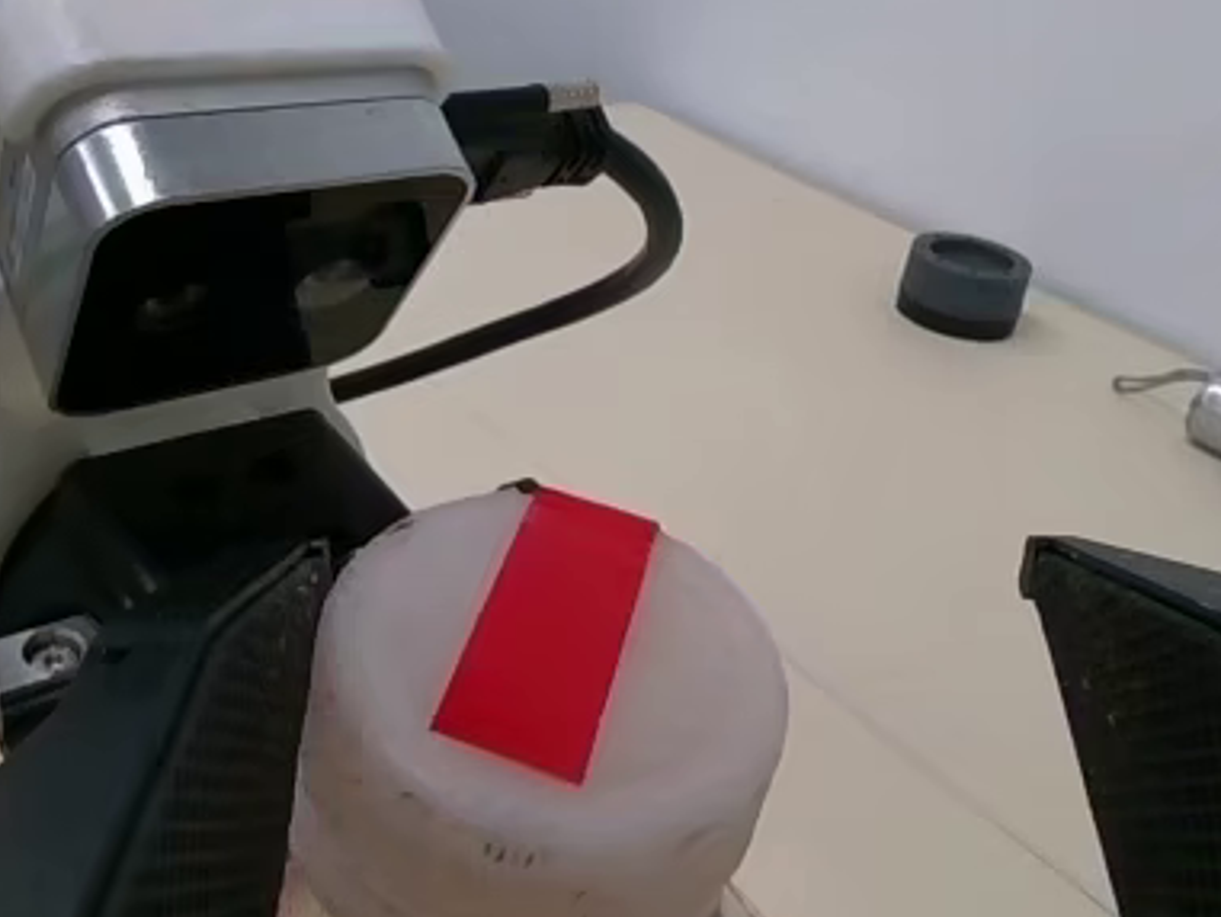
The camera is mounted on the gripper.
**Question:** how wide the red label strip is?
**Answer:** 1.2 cm.

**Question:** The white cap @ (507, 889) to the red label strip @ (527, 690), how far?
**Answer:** 1.6 cm.

